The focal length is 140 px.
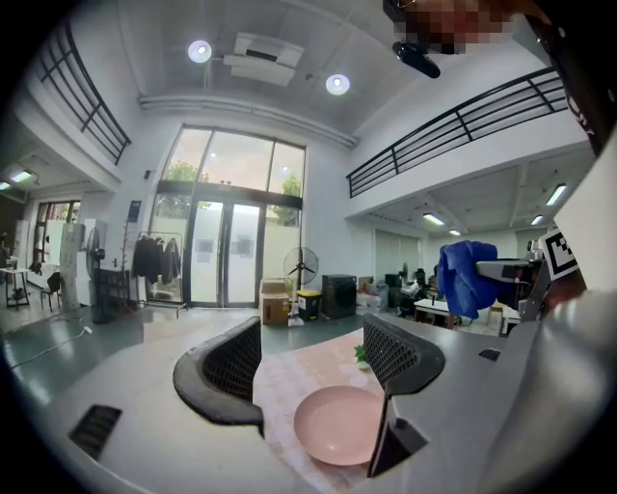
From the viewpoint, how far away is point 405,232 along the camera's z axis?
17.628ft

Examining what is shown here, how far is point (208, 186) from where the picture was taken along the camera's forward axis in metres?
2.713

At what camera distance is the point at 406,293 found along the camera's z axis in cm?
292.1

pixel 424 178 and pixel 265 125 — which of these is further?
pixel 265 125

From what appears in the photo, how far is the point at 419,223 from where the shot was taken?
15.816 ft

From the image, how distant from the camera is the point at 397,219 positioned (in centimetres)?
475.6

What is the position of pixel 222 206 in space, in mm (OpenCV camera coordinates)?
(-2058, -881, 2923)

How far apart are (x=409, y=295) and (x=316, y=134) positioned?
487.1 centimetres

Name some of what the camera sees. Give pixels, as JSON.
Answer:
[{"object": "plate", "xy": [337, 425]}]

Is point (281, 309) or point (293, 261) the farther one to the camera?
point (293, 261)

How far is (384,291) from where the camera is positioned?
3697 mm

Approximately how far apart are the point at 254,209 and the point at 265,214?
275 millimetres

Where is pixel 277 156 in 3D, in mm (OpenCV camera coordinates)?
(-993, -2429, 3555)

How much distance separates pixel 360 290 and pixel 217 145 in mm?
5285

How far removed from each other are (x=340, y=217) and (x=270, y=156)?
99.53 inches

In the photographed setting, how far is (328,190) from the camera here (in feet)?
12.581

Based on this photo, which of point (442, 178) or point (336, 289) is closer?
point (442, 178)

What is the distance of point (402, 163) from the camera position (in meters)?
2.500
